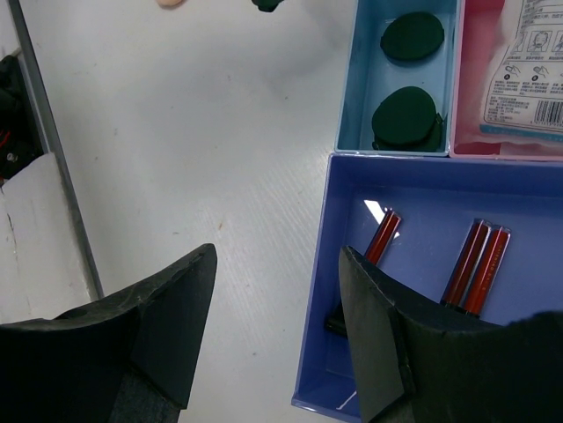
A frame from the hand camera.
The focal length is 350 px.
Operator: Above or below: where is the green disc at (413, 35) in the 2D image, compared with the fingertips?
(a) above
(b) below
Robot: (a)
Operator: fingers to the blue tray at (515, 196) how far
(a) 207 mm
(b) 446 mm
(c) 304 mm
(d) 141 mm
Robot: (a)
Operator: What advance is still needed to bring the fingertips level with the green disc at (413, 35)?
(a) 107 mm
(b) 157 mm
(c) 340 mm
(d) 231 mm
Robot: (d)
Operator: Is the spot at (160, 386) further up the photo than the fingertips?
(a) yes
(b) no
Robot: (b)
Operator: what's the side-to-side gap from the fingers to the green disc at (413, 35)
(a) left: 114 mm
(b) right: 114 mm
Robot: (b)
